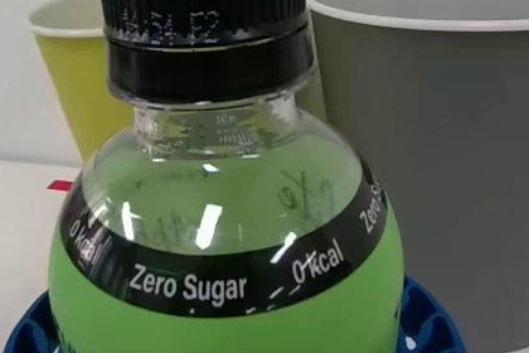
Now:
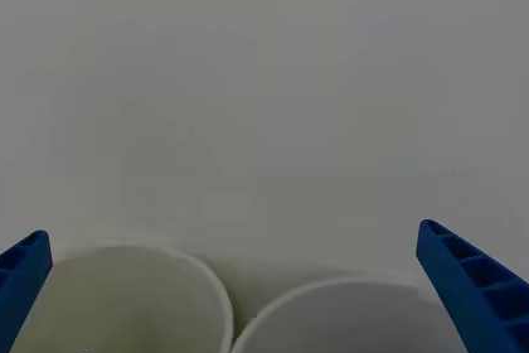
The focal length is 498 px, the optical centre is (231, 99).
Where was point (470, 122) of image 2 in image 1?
out of view
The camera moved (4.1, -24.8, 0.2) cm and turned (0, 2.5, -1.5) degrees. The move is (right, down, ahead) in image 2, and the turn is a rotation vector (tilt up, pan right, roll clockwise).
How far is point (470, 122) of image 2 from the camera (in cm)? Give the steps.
In image 1: out of view, so can't triangulate
Depth ≈ 32.4 cm
